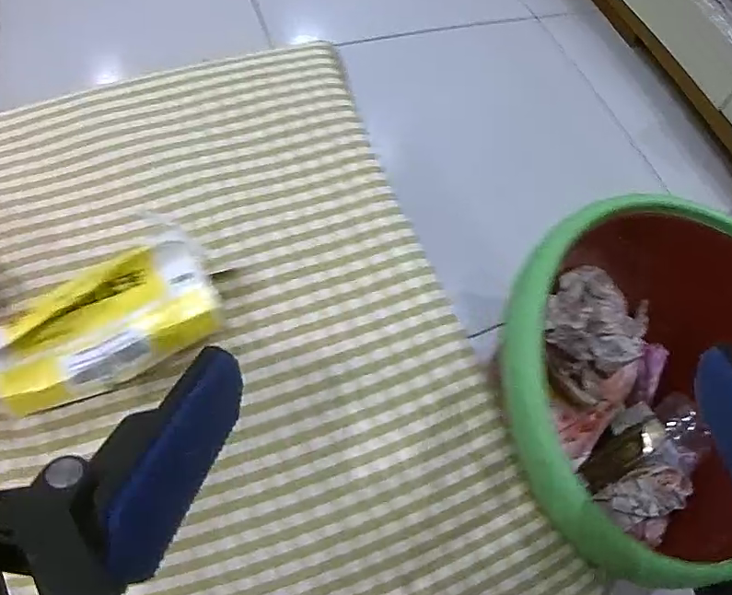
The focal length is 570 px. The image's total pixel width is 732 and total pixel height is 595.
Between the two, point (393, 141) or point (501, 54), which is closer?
point (393, 141)

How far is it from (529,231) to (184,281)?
2.343 ft

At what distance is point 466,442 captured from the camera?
275 mm

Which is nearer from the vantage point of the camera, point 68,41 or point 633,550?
point 633,550

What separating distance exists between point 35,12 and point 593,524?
4.215 ft

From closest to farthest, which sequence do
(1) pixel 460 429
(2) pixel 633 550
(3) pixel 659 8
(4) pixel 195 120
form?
(2) pixel 633 550, (1) pixel 460 429, (4) pixel 195 120, (3) pixel 659 8

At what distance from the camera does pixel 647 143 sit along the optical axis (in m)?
0.994

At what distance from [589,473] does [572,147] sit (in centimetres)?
74.8

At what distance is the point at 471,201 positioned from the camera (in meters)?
0.887

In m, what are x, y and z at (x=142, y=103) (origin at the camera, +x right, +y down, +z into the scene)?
(-0.150, -0.117, 0.334)

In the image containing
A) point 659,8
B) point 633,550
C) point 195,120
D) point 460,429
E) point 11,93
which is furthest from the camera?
point 659,8

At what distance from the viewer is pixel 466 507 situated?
10.32 inches

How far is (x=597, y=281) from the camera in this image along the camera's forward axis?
362mm

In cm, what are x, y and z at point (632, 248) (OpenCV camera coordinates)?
(17.8, -3.0, 35.1)

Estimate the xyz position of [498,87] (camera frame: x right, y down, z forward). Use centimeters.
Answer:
(24.8, -39.9, 100.3)

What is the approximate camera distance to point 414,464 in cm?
27.0

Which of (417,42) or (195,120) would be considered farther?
(417,42)

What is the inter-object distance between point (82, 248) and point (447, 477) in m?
0.227

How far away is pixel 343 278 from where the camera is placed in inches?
12.05

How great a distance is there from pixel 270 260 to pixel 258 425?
0.089m

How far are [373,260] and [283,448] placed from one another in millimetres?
114

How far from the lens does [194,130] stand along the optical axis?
1.089 ft

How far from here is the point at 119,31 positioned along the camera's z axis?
37.44 inches
